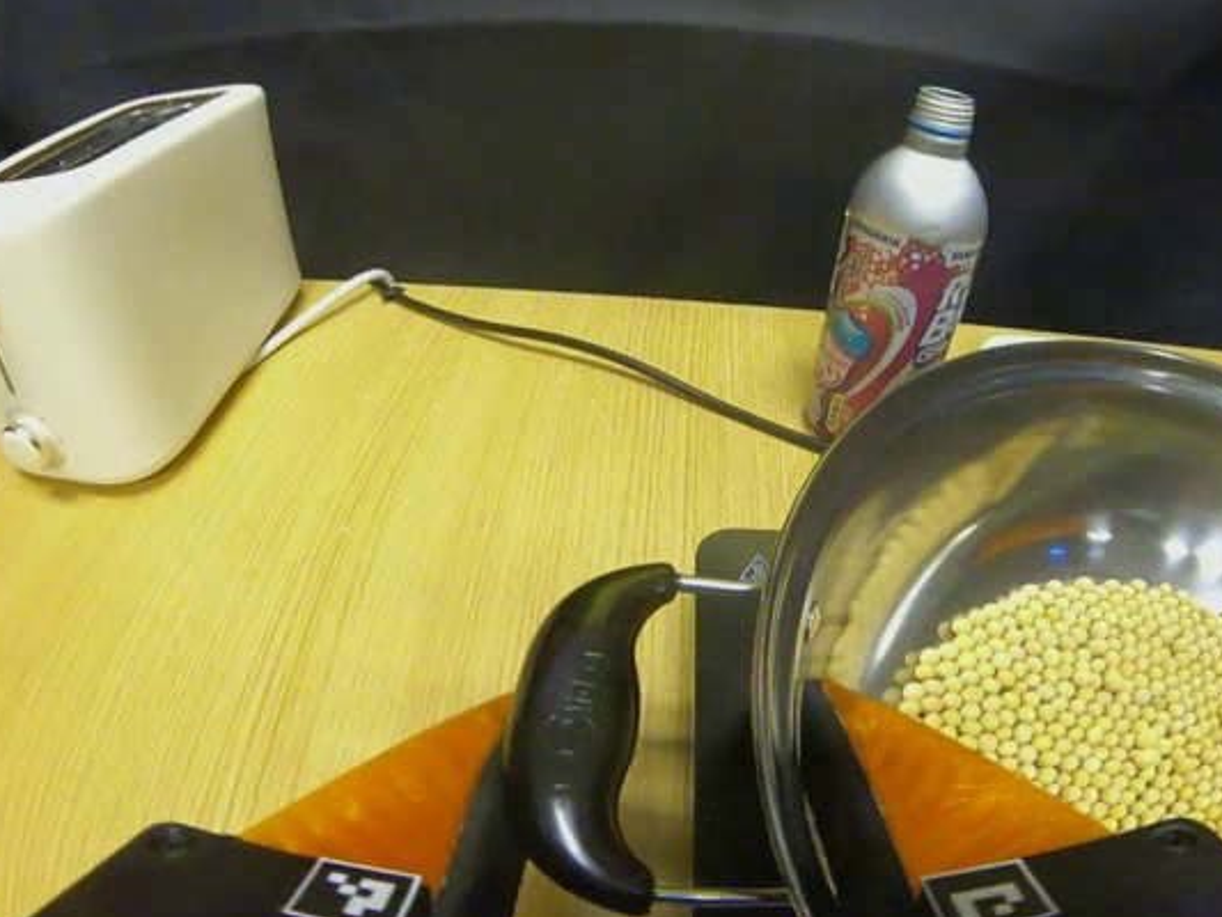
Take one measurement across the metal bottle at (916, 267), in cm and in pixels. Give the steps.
Physical size ≈ 5.2 cm
Opposite edges: (840, 252), (973, 279)
Size in pixels = √((973 − 840)² + (279 − 252)²) = 136 px
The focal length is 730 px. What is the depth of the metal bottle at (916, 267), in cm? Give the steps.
Depth = focal length × physical size ÷ size in pixels = 730 × 5.2 ÷ 136 = 27.9 cm
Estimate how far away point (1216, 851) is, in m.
0.060
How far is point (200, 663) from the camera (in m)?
0.195
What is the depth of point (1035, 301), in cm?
58.9
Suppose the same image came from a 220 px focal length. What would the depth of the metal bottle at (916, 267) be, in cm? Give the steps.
Depth = focal length × physical size ÷ size in pixels = 220 × 5.2 ÷ 136 = 8.4 cm
